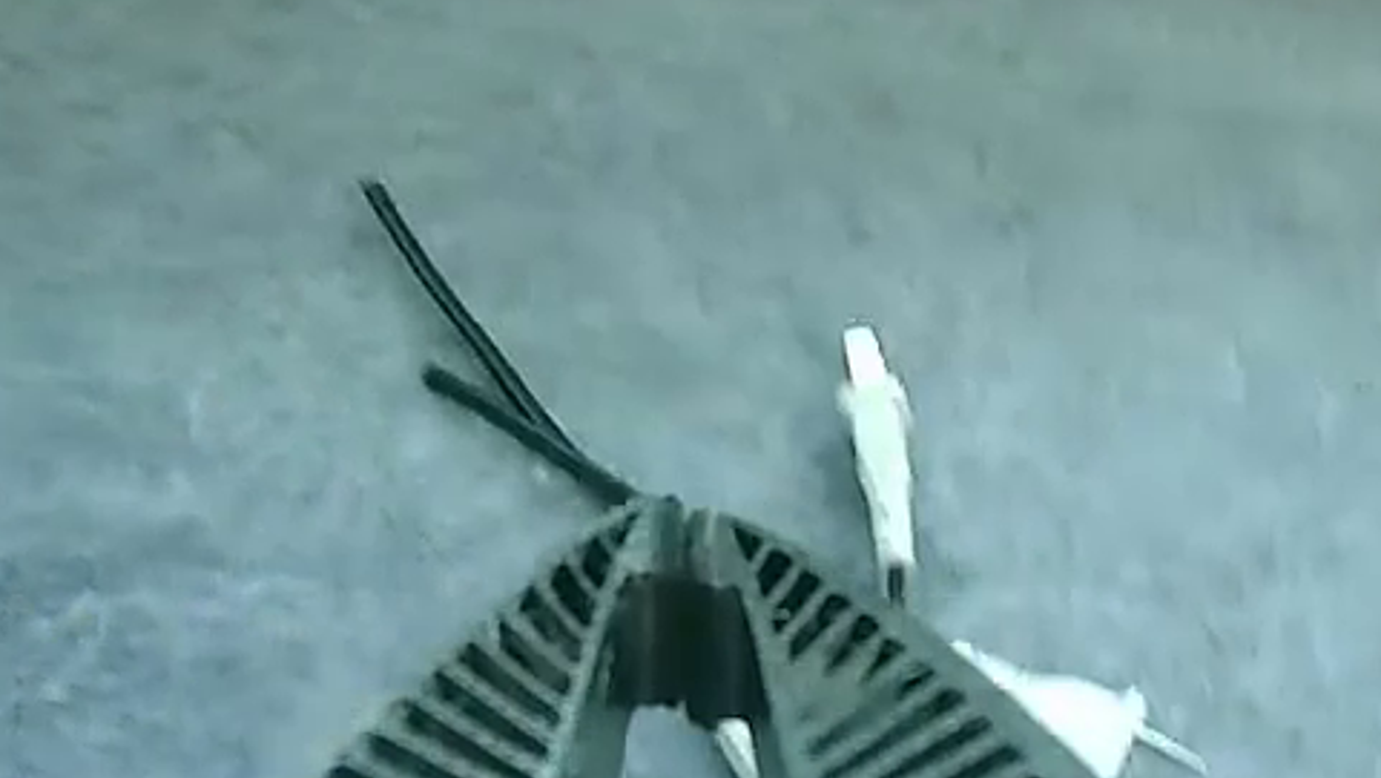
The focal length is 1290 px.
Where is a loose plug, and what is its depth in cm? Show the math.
Pixel: (871, 426)
Edges: (855, 325), (912, 568)
Apparent size = √((912 - 855)² + (568 - 325)²) = 250 px
True size ≈ 5.7 cm
Distance from the camera = focal length · true size / apparent size = 1290 · 5.7 / 250 = 29.4 cm
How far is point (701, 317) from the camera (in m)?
0.300
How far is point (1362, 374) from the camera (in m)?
0.314
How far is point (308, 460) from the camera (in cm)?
26.6
